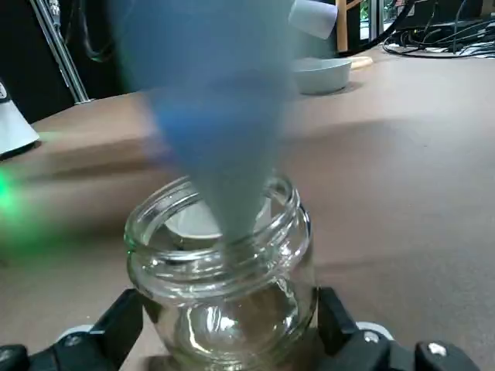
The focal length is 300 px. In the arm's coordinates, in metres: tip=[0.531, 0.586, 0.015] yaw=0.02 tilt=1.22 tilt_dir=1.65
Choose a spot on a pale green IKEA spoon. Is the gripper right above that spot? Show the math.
Pale green IKEA spoon: pixel (224, 162)
Where the gripper would land: (232, 291)
Gap right in the picture ≈ 0.011 m (measured parallel to the ground, though from here the point appears left of the landing spot)
Gap up in the picture ≈ 0.002 m
Picture right, in the arm's axes = (cos(yaw), sin(yaw)) = (cos(0.02), sin(0.02)) = (1.000, 0.020)
Picture up, in the arm's axes = (-sin(yaw), cos(yaw)) = (-0.020, 1.000)
Move = gap right * picture right + gap up * picture up = 0.011 * (1.000, 0.020) + 0.002 * (-0.020, 1.000) = (0.011, 0.002) m
Target = tip + move = (0.531, 0.586) + (0.011, 0.002) = (0.542, 0.588) m
Length of the move = sqrt(0.011^2 + 0.002^2) = 0.011 m
Lined up (within 0.02 m)? 0.011 < 0.02, so yes
